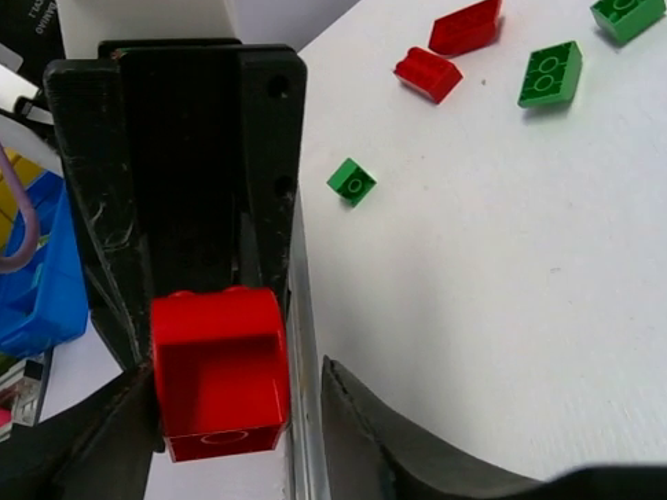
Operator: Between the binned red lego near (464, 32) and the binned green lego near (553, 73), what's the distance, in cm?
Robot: 11.4 cm
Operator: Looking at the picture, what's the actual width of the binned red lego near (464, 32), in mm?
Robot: 40 mm
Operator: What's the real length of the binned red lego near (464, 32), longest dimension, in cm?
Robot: 6.4 cm
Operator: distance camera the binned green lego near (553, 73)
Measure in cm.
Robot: 39.6 cm
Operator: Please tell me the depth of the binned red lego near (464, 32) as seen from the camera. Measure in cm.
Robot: 47.6 cm
